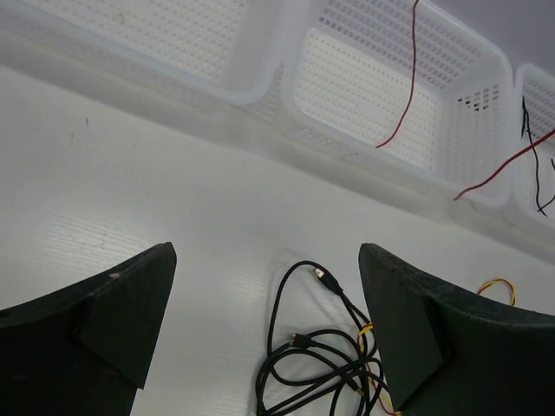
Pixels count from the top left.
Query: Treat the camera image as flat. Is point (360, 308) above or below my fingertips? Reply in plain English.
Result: In the camera image, point (360, 308) is below the fingertips.
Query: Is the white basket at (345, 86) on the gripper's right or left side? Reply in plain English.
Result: Looks like right.
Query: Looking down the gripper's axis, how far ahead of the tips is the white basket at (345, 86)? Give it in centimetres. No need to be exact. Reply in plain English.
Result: 39 centimeters from the fingertips.
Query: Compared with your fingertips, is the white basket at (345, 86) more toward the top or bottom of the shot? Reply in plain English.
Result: The white basket at (345, 86) is nearer the top of the shot than the fingertips.
